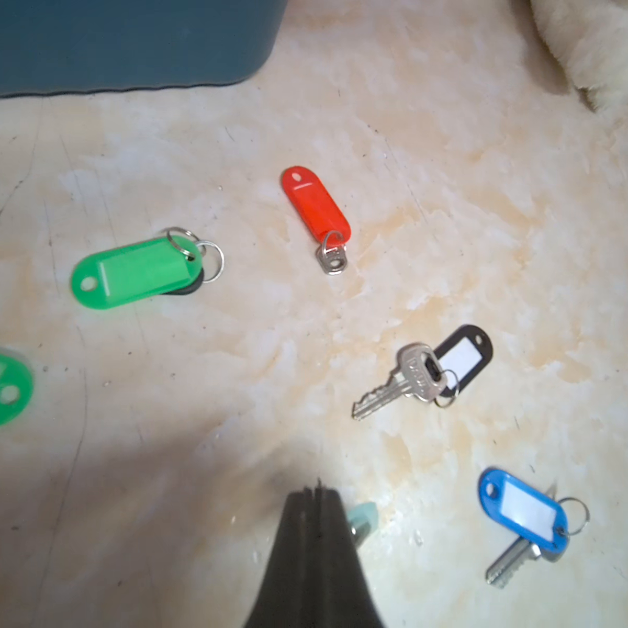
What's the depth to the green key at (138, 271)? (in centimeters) About 14.0 centimeters from the camera.
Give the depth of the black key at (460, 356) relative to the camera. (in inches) It's about 7.4 inches away.
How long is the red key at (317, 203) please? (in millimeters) Around 58 millimeters long.
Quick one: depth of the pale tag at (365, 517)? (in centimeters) Depth: 14.6 centimeters.
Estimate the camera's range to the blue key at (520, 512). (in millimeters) The depth is 165 millimeters.
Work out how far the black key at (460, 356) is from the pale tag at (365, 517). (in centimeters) I'd say 9.1 centimeters.
